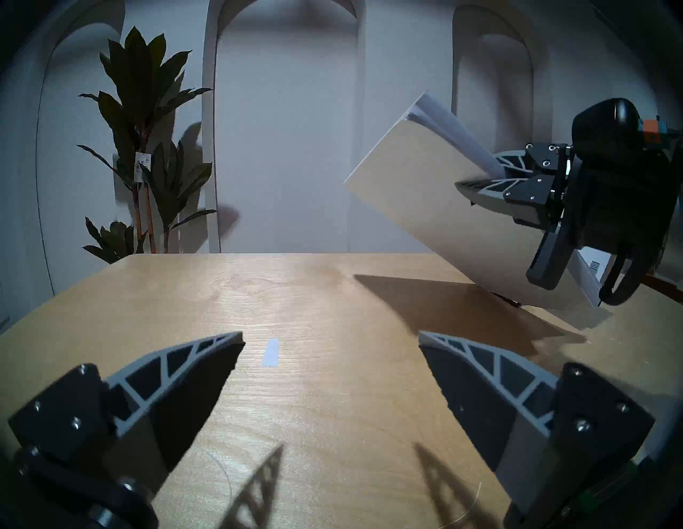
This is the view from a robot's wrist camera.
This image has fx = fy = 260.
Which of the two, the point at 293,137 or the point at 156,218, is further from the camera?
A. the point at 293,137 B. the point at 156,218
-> A
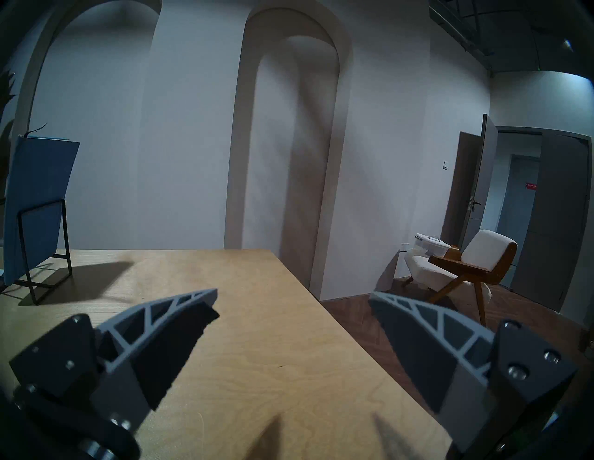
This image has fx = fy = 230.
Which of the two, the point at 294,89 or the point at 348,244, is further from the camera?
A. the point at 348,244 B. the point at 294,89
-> A
